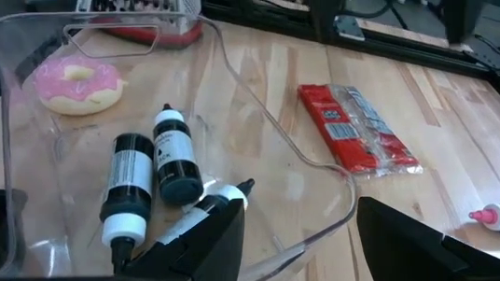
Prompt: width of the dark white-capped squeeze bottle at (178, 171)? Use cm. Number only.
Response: 3

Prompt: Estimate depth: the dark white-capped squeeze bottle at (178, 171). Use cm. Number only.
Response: 24

